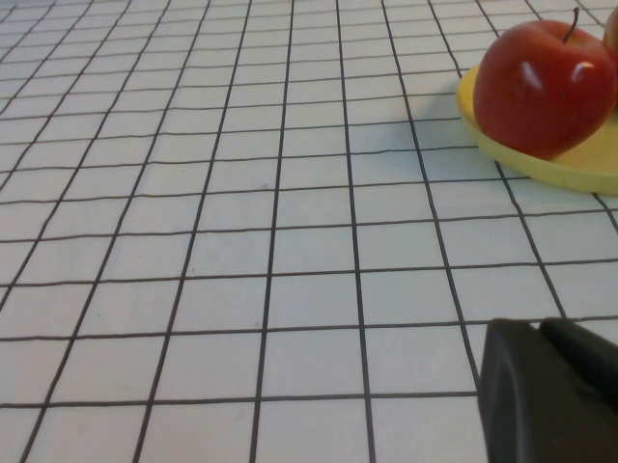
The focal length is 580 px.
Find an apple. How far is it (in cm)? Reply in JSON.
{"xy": [546, 87], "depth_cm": 32.7}
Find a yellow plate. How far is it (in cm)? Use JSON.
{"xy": [586, 168], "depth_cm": 36.7}
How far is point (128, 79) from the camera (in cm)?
50.2
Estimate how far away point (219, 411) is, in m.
0.255
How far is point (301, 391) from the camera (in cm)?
26.0
